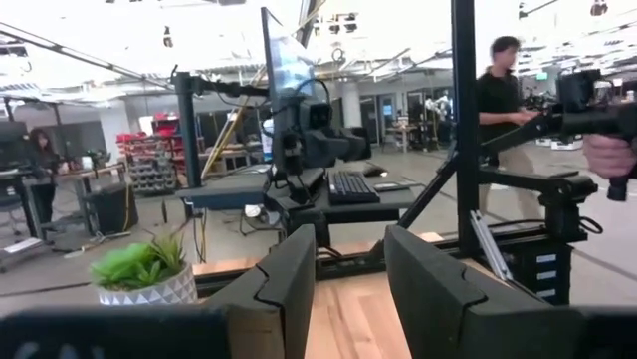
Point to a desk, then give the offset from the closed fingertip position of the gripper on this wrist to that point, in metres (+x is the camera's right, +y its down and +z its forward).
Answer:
(250, 194), offset (-0.235, 0.020, 0.913)

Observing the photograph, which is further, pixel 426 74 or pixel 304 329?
pixel 426 74

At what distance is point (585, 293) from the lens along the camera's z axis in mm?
1915

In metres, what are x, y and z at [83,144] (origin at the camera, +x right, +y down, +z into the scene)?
(-3.361, -0.543, 4.500)

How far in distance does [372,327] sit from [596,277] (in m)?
2.35

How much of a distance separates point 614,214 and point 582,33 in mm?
2652

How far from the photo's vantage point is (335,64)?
4783 mm

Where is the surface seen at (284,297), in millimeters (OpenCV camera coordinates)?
(-7, 21, 60)

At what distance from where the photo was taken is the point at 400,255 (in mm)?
88

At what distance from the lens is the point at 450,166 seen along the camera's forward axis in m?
0.67

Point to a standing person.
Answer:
(503, 95)

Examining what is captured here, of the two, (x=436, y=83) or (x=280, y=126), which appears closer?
(x=280, y=126)

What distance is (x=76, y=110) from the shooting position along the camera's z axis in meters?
4.51

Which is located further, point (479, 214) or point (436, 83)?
point (436, 83)

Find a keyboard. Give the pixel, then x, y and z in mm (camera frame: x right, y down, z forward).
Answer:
(353, 186), at (111, 15, 1106)

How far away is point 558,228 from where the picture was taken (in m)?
0.73

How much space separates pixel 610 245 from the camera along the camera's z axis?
8.064ft

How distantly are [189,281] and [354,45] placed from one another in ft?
15.76

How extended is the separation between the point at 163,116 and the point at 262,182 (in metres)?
4.47

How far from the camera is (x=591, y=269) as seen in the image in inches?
85.49
